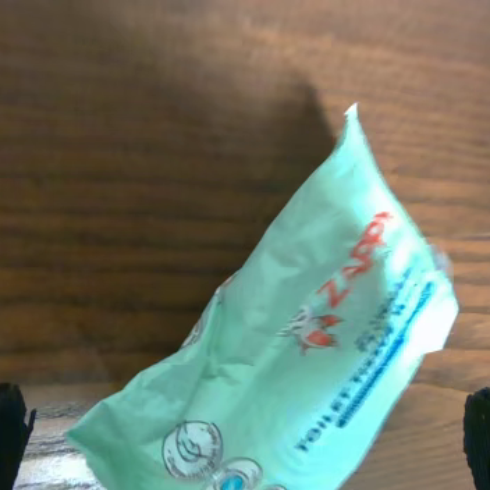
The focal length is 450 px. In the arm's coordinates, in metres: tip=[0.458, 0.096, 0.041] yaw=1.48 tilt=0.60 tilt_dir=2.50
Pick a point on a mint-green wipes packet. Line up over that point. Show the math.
Mint-green wipes packet: at (244, 423)
Going straight down, the gripper lands at: (224, 397)
Offset right in the picture ≈ 0.005 m
Offset up in the picture ≈ -0.007 m
Picture right, in the arm's axes = (cos(yaw), sin(yaw)) = (cos(1.48), sin(1.48)) = (0.091, 0.996)
Picture up, in the arm's axes = (-sin(yaw), cos(yaw)) = (-0.996, 0.091)
Move = offset right × picture right + offset up × picture up = 0.005 × (0.091, 0.996) + (-0.007) × (-0.996, 0.091) = (0.007, 0.004) m
Goal = tip + move = (0.458, 0.096) + (0.007, 0.004) = (0.465, 0.100) m
Distance to move = √(0.007² + 0.004²) = 0.008 m
Lined up to begin with (within 0.02 m)? 0.008 < 0.02, so yes
